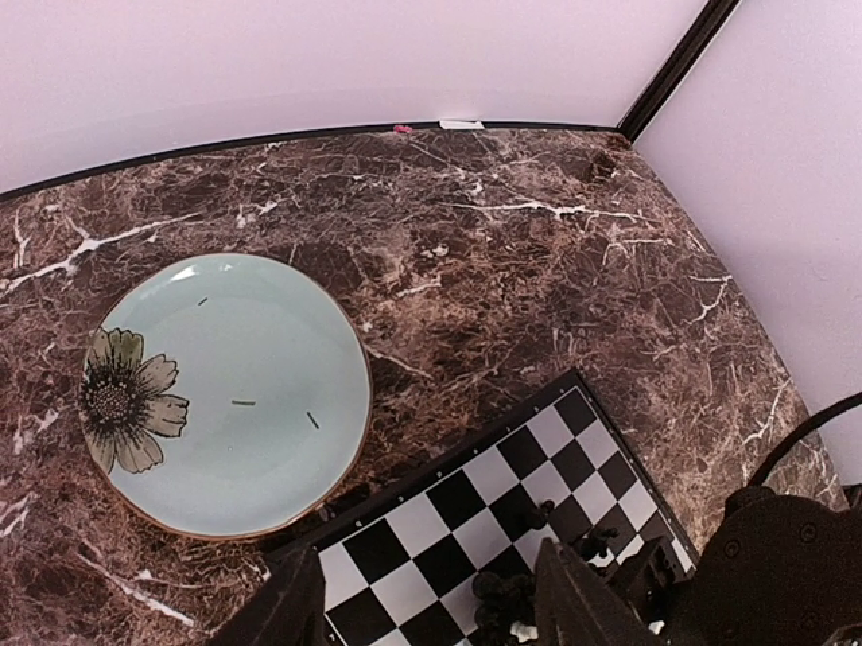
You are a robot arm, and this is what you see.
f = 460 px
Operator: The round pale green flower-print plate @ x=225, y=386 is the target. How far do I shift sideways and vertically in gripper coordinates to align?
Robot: Left: 132 mm and down: 67 mm.
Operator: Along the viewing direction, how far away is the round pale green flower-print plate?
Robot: 288 mm.
